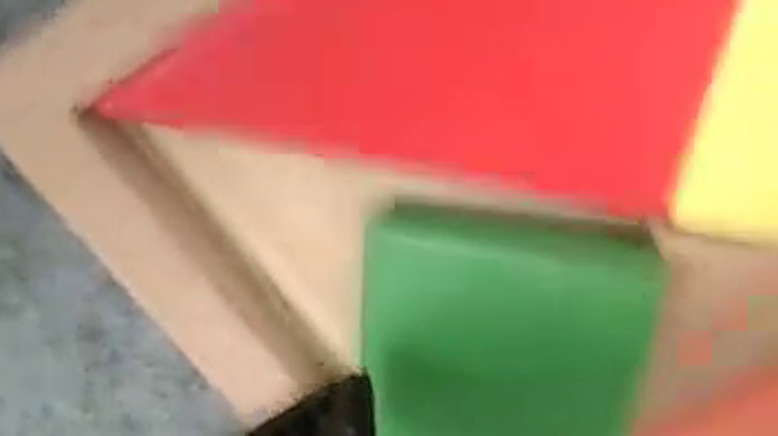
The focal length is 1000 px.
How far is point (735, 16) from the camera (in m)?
0.114
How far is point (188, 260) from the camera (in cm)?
13.0
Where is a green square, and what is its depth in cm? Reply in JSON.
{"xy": [505, 324], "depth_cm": 12.9}
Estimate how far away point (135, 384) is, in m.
0.147
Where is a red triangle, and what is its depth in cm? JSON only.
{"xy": [510, 25], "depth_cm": 11.5}
